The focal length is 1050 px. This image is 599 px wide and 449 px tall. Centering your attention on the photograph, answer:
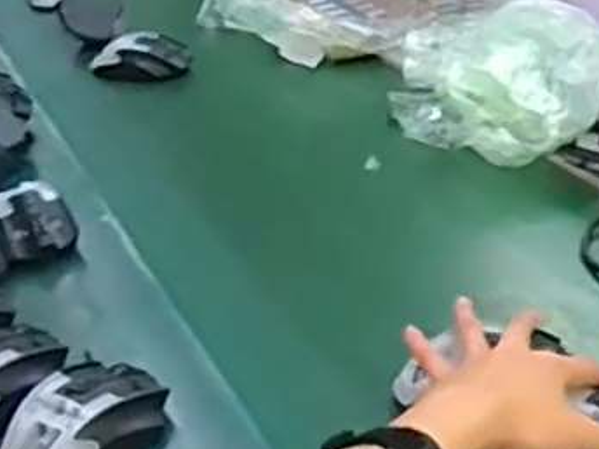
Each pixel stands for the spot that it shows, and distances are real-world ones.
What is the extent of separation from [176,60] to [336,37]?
19.0 centimetres

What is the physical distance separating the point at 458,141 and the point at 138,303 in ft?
1.144

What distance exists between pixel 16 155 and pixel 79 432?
0.424 meters

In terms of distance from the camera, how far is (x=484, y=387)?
54.4cm

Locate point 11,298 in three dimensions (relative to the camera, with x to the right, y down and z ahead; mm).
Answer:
(-215, 55, 797)

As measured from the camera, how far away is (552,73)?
3.247ft

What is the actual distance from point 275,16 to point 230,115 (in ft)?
0.724

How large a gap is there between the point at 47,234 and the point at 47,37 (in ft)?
1.961

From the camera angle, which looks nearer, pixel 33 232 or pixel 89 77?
pixel 33 232

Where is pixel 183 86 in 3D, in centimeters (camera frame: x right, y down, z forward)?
(-13.2, -15.8, 119.1)

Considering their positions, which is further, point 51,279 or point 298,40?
point 298,40

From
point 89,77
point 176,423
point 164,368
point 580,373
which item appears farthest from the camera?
point 89,77

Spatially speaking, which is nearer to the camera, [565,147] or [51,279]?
[51,279]

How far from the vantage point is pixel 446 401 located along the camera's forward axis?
1.723ft

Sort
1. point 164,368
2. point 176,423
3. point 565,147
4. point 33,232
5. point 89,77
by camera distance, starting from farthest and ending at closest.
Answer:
1. point 89,77
2. point 565,147
3. point 33,232
4. point 164,368
5. point 176,423

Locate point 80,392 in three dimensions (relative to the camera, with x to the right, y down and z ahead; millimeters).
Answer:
(-131, 101, 642)

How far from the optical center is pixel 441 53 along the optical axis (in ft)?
3.664

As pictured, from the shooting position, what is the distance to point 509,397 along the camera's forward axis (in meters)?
0.544

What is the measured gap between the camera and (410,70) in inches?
44.42

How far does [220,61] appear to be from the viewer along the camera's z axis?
1.258m

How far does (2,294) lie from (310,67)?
56.1cm

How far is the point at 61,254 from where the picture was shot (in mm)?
866

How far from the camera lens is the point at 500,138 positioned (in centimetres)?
95.6
